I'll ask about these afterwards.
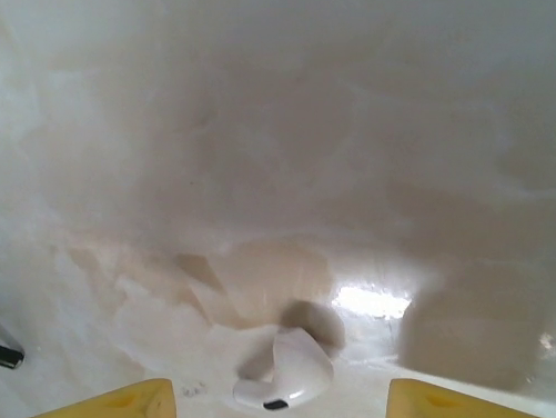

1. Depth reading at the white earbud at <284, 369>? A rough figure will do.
Estimated at 4 in.
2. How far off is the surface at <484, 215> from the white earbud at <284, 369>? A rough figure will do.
2 in
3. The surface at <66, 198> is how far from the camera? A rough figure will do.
About 5 in from the camera.
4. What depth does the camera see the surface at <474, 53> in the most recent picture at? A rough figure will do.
Estimated at 3 in.
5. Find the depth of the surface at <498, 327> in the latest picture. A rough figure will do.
Approximately 3 in.
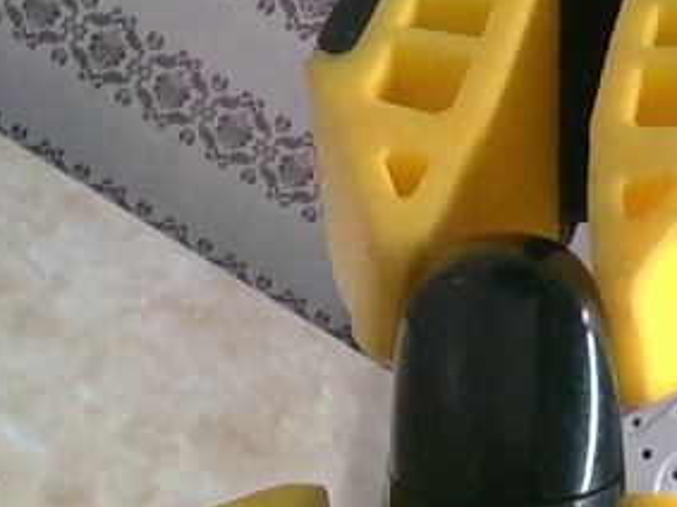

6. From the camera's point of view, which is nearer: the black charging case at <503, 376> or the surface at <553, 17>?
Looks like the black charging case at <503, 376>.
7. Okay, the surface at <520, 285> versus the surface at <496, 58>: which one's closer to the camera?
That would be the surface at <520, 285>.
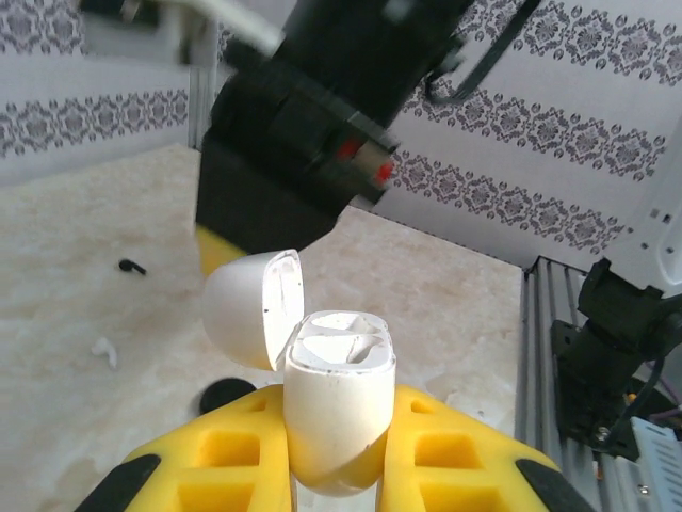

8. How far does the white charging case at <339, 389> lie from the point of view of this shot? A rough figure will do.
3 in or so.
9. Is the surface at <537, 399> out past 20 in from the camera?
no
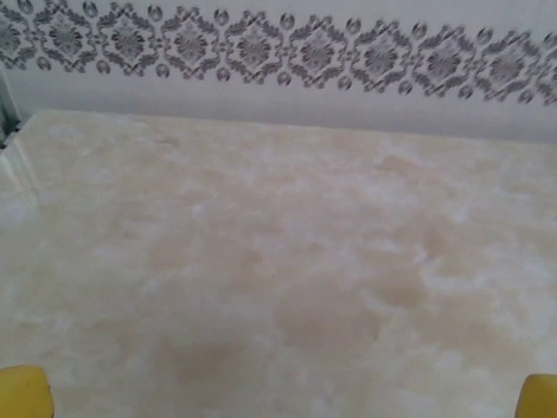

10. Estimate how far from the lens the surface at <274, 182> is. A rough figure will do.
Maybe 16 in.
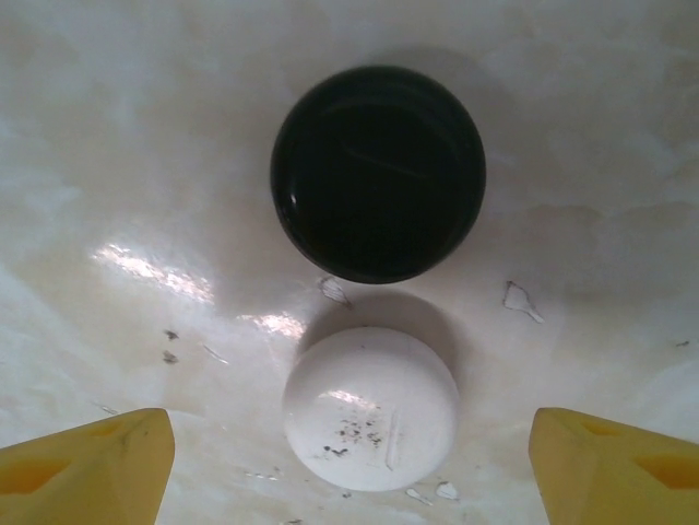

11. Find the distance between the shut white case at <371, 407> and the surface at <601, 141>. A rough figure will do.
Roughly 4 in.
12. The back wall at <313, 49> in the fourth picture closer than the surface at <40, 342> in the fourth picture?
no
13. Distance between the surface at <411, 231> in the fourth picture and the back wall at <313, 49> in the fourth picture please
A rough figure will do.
Approximately 8 in.
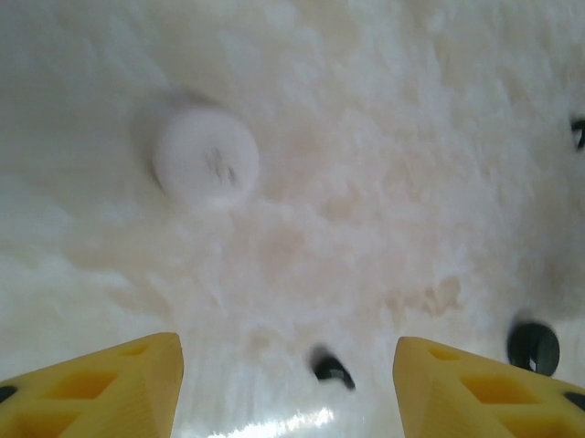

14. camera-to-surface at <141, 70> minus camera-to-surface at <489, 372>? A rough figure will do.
Just about 4 in.
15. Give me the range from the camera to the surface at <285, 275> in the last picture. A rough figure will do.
Estimated at 8 in.
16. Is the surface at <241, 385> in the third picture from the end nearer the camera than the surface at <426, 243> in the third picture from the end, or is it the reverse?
The nearer one is the surface at <241, 385> in the third picture from the end.
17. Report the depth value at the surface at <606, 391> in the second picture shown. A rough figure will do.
3 in.
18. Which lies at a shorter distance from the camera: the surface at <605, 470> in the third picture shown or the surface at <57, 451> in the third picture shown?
The surface at <57, 451> in the third picture shown is closer to the camera.
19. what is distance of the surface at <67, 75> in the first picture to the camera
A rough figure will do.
It's 4 in away.
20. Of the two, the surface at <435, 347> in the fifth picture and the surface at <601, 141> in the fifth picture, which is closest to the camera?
It looks like the surface at <601, 141> in the fifth picture is nearer.
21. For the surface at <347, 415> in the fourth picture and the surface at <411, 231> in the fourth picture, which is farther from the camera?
The surface at <411, 231> in the fourth picture is further away.
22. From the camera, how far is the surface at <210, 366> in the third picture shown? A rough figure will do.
15 in from the camera.
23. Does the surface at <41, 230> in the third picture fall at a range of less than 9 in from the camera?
no
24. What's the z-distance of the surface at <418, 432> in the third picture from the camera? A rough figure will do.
Its depth is about 3 in.
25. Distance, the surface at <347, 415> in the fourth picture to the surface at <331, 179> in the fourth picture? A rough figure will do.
8 in
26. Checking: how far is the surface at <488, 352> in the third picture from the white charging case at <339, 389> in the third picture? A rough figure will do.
It's about 18 in.
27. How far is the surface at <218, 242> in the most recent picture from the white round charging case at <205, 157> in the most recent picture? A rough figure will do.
It's about 2 in.
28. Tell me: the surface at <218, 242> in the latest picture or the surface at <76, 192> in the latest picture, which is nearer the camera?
The surface at <76, 192> in the latest picture is nearer the lens.
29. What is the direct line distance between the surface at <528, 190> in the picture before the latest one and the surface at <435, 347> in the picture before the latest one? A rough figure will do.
That's roughly 2 in.
